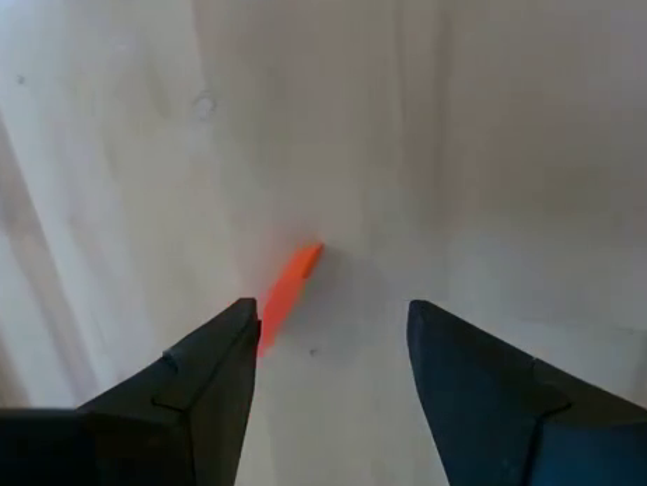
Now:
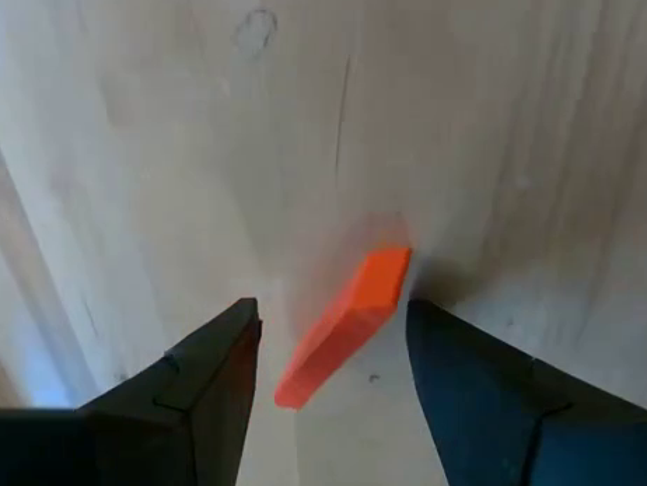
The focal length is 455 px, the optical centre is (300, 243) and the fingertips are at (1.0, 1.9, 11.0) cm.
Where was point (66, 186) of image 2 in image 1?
[80, 221]
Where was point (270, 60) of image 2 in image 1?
[214, 123]
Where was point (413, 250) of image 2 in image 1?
[324, 244]
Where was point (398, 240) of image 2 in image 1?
[313, 238]
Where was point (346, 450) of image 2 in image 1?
[301, 422]
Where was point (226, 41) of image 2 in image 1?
[185, 112]
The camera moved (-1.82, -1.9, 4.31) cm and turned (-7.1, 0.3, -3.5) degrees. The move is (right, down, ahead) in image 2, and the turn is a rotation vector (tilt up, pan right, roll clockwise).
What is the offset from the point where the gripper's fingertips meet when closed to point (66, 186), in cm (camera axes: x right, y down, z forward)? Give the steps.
In image 1: (80, 221)
Lens distortion: small
With the camera's turn undone = (80, 221) rotated by (7.1, -0.3, 3.5) degrees = (77, 150)
Shift in y = 150 - 186 = -36 px
Pixels from centre = 150 - 243 = -93 px
Depth = (focal length · move down - pixels from centre · move ahead) / shift = (455 · (-1.9) - (-93) · 4.31) / (-36) = (-864.5 - (-400.83)) / (-36) = -463.67 / (-36) = 12.9 cm
Right of the camera = (x - centre x) · depth / focal length = (66 - 300) · 12.9 / 455 = -6.6 cm
Down from the camera = (y - centre y) · depth / focal length = (186 - 243) · 12.9 / 455 = -1.6 cm
From the fingertips = (right, down, depth) - fingertips = (-6.6, -1.6, 12.9) - (1.0, 1.9, 11.0) = (-7.6, -3.5, 1.9) cm
Is that point where the fingertips would close? no
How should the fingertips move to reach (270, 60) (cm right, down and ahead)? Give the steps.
In image 1: (214, 123)
Lens distortion: small
With the camera's turn undone = (214, 123) rotated by (7.1, -0.3, 3.5) degrees = (217, 55)
Shift in x = 217 - 270 = -53 px
Pixels from centre = 217 - 300 = -83 px
Depth = (focal length · move right - pixels from centre · move ahead) / shift = (455 · (-1.82) - (-83) · 4.31) / (-53) = (-828.1 - (-357.73)) / (-53) = -470.37 / (-53) = 8.9 cm
Right of the camera = (x - centre x) · depth / focal length = (270 - 300) · 8.9 / 455 = -0.6 cm
Down from the camera = (y - centre y) · depth / focal length = (60 - 243) · 8.9 / 455 = -3.6 cm
From the fingertips = (right, down, depth) - fingertips = (-0.6, -3.6, 8.9) - (1.0, 1.9, 11.0) = (-1.6, -5.5, -2.1) cm
Is that point where the fingertips would close? no
